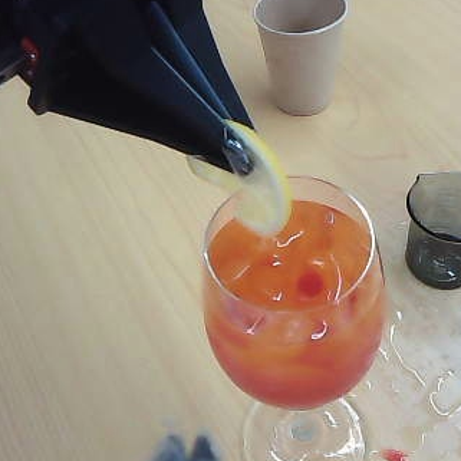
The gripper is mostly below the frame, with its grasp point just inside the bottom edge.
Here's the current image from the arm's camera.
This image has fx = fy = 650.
- Are you pointing at the slice at 264,187 closely enough that the miss is under 3 centimeters?
= No
